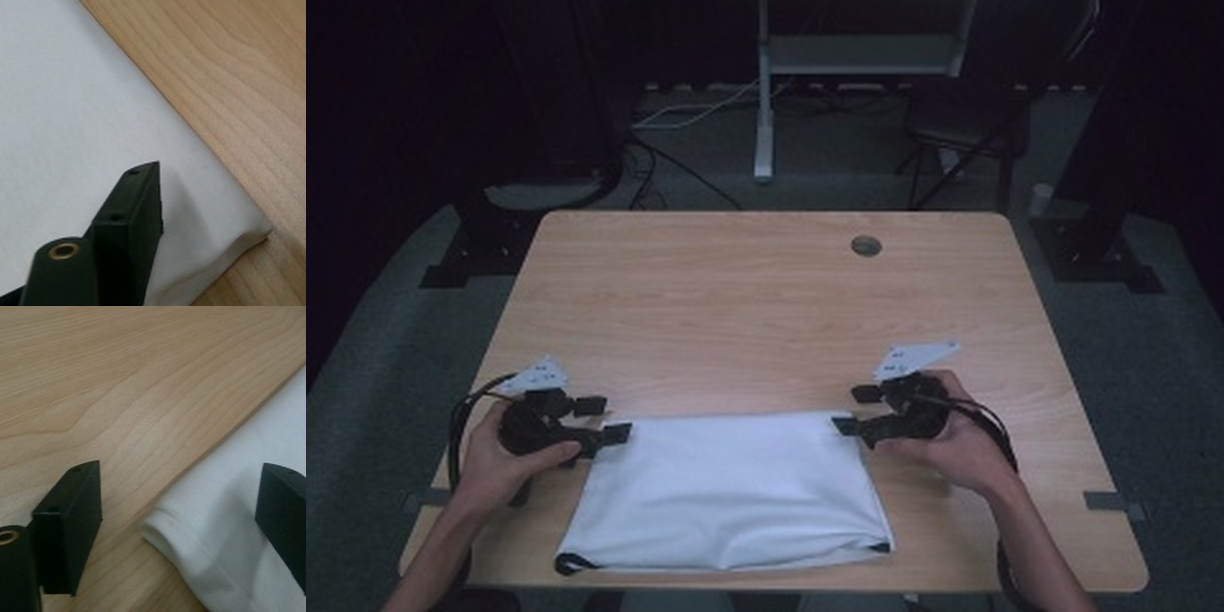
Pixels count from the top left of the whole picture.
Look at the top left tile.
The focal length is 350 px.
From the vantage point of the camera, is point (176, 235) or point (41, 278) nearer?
point (41, 278)

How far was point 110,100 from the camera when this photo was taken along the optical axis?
159mm

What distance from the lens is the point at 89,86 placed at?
0.547 ft

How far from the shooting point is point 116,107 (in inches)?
6.17

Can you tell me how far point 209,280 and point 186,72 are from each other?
0.305 ft

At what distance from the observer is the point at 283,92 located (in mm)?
143

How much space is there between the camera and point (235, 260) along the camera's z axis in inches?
4.41

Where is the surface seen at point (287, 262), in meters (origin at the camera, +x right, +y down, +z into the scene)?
(0.045, 0.036, 0.108)

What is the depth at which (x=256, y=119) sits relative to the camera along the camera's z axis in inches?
5.42

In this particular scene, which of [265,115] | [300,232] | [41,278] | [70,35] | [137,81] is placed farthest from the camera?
[70,35]

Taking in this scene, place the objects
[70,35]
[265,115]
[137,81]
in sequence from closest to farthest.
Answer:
1. [265,115]
2. [137,81]
3. [70,35]

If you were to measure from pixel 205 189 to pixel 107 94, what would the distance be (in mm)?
67

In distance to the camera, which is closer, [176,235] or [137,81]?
[176,235]

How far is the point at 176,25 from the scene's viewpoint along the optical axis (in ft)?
0.587

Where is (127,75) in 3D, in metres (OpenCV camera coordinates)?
(-0.011, -0.036, 0.167)

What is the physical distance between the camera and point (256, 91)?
0.146 meters

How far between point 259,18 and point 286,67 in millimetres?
37

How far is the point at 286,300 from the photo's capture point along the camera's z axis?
10.2 centimetres

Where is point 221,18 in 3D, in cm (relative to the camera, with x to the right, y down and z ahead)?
(3.5, -6.9, 17.6)

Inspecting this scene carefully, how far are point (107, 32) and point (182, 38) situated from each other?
0.041m

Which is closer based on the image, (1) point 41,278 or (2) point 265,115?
(1) point 41,278

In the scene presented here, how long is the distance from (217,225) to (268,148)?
0.125 feet

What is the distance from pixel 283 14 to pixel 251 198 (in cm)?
10.5
